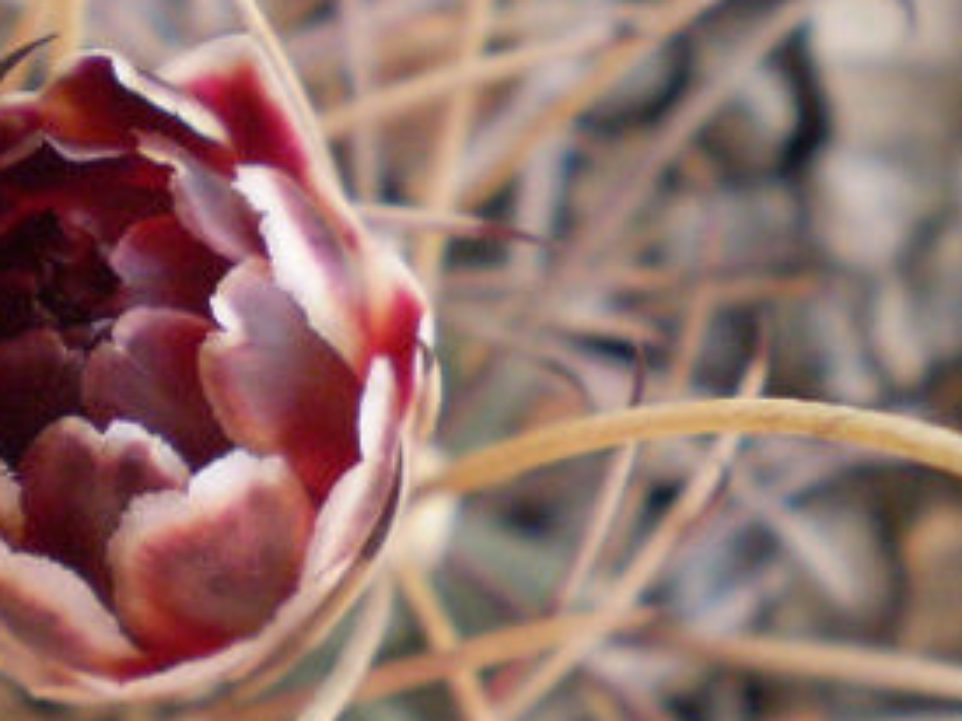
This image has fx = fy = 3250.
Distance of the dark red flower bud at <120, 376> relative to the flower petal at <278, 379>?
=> As the crow flies, the flower petal at <278, 379> to the dark red flower bud at <120, 376> is 4 millimeters.
